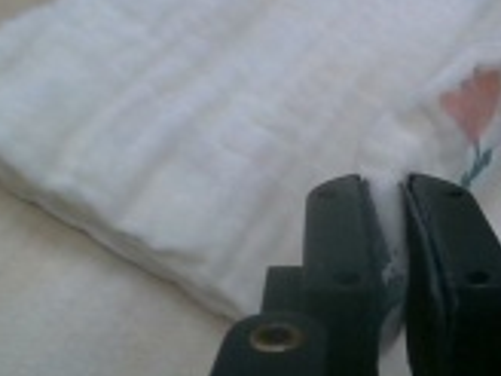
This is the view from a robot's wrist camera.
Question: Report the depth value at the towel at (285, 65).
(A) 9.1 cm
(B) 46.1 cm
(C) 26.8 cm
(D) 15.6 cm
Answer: (D)

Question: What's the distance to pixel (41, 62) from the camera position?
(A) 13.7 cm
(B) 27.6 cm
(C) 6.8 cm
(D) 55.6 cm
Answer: (A)

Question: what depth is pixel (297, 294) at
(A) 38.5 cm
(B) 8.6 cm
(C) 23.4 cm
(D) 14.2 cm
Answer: (B)

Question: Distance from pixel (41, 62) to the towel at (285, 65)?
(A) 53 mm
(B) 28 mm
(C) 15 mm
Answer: (A)

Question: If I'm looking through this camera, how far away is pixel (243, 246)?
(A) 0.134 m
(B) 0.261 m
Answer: (A)

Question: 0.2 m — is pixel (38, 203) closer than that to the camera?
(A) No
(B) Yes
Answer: (B)

